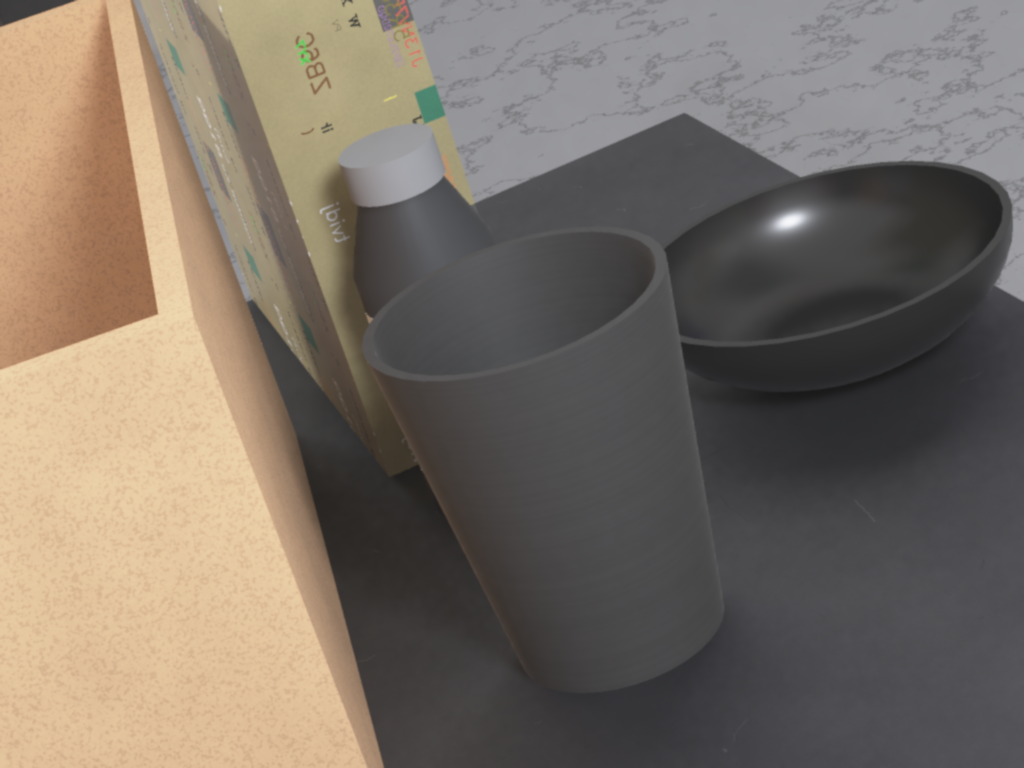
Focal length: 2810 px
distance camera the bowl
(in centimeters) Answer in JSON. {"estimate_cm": 94.5}
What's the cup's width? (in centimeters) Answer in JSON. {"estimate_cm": 7.3}
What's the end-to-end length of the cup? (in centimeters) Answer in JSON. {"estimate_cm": 12.7}
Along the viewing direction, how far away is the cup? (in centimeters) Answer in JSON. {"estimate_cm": 72.5}
